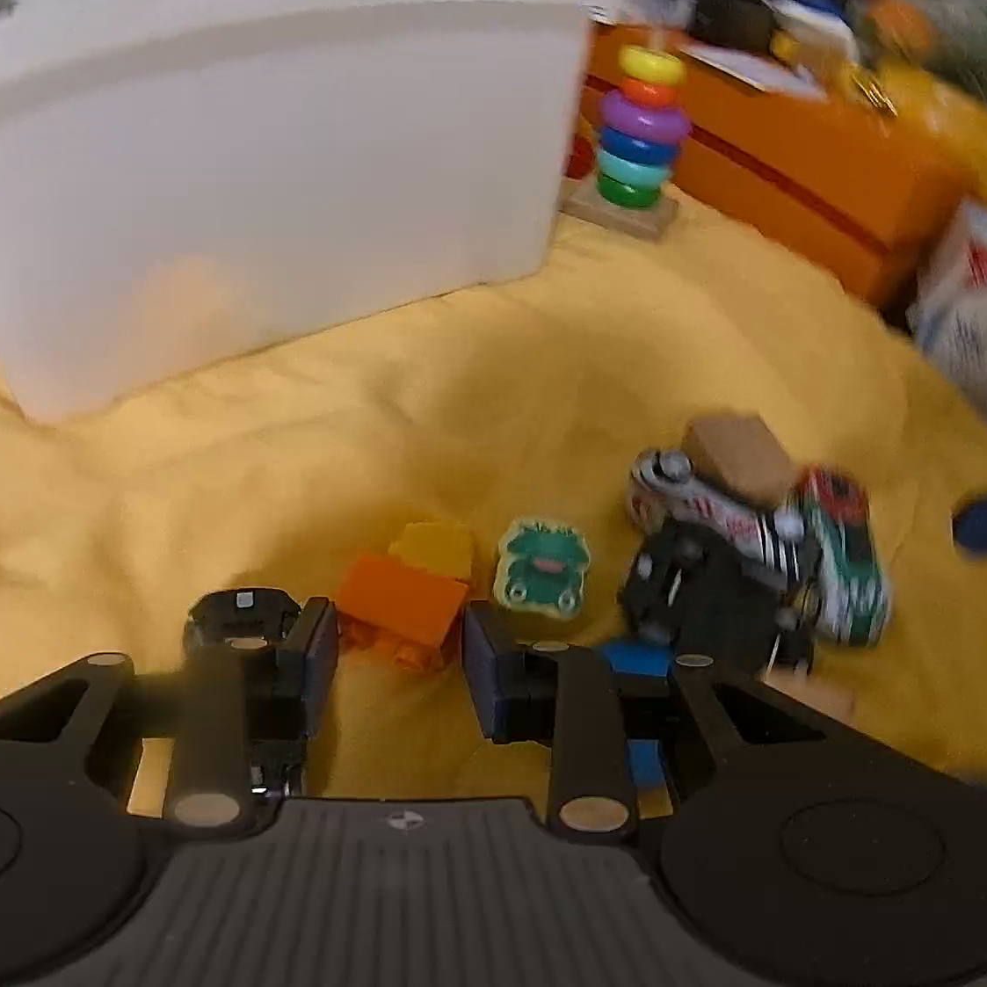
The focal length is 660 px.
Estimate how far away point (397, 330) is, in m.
0.240
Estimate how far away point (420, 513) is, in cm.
17.6
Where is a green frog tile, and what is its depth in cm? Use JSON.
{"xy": [541, 569], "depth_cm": 16.0}
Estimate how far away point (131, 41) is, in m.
0.127
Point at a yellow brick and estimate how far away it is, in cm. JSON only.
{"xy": [434, 547], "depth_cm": 15.8}
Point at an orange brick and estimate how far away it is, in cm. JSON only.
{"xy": [403, 609], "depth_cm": 13.5}
